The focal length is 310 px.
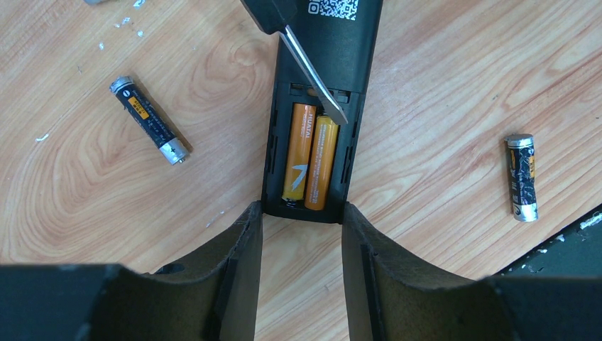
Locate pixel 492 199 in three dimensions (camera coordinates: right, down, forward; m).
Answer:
(0.094, 0.013, 0.153)

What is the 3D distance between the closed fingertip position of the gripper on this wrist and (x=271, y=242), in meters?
0.025

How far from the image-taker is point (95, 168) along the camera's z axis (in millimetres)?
146

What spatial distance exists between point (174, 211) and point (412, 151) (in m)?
0.120

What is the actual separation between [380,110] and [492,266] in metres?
0.104

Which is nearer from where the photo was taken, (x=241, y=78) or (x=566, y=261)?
(x=241, y=78)

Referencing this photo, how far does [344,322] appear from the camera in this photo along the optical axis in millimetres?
169

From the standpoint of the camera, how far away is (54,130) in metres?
0.141

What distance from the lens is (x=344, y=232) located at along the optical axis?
128mm

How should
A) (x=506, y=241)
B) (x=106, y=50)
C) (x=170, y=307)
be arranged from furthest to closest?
(x=506, y=241) → (x=106, y=50) → (x=170, y=307)

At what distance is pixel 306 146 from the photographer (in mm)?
132

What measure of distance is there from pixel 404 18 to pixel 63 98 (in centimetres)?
15.7

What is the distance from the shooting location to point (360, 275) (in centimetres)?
9.1

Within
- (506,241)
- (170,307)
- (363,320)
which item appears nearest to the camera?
(170,307)

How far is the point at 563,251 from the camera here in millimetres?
159

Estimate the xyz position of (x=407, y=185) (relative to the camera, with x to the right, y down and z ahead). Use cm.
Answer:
(5.0, 0.6, 15.1)

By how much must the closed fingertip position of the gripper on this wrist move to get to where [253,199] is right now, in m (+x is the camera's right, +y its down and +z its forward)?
(-0.025, -0.004, 0.002)

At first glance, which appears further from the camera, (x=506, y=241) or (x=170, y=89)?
(x=506, y=241)

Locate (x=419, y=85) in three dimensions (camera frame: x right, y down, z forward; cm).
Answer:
(5.2, -4.0, 14.0)

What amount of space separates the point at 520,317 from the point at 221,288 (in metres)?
0.053

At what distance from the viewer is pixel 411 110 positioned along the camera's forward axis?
0.142m

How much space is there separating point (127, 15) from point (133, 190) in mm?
78

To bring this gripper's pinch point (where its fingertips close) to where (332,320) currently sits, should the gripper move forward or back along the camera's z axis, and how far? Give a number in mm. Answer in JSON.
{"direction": "forward", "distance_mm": 19}

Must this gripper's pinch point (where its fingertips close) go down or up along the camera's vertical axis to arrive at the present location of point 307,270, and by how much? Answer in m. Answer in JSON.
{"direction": "down", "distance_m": 0.033}

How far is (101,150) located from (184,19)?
0.072 meters

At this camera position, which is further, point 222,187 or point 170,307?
point 222,187

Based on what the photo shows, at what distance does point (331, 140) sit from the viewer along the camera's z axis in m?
0.132
